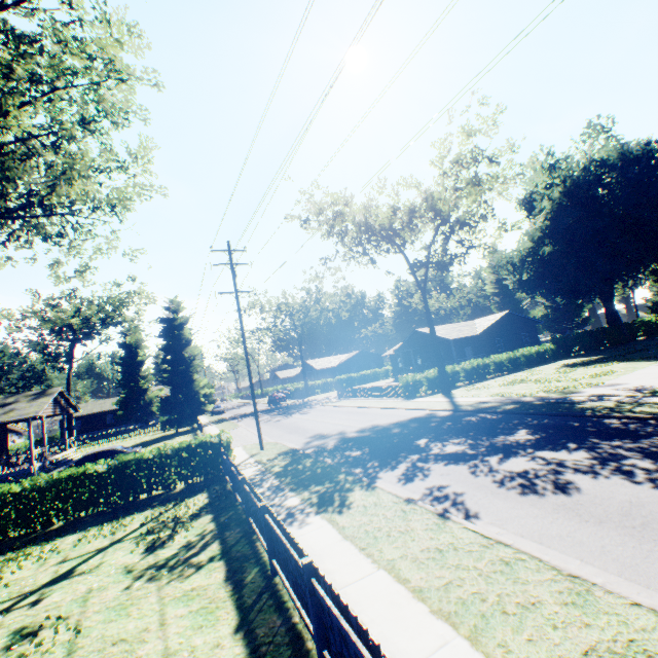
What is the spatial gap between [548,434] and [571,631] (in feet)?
29.0

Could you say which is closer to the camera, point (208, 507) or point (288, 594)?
point (288, 594)

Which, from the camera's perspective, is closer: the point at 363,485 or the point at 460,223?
the point at 363,485

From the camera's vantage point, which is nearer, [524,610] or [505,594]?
[524,610]

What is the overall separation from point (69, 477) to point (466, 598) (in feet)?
44.4

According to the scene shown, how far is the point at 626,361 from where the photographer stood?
24.5 meters

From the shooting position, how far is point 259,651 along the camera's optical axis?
14.7 ft

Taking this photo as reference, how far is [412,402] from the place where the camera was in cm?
2442

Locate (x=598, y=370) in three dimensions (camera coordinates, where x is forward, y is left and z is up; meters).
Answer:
(22.88, -18.76, -2.90)

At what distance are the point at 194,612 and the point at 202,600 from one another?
272mm

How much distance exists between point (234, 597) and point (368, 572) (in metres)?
2.38

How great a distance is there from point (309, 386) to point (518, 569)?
178ft

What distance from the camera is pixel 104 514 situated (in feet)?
39.6

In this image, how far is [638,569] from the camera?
4.62 meters

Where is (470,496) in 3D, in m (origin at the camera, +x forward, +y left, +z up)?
(7.84, -3.37, -3.98)

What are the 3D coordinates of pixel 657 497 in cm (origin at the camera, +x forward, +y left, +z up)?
(625, -624, -319)

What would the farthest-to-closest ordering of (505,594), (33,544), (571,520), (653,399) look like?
(653,399), (33,544), (571,520), (505,594)

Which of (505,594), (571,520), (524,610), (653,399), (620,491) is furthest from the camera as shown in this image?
(653,399)

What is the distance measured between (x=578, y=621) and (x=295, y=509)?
253 inches

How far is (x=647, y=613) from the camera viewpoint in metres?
3.79

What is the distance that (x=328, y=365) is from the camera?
219 ft

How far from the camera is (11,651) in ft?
17.6

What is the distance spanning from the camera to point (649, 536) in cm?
523
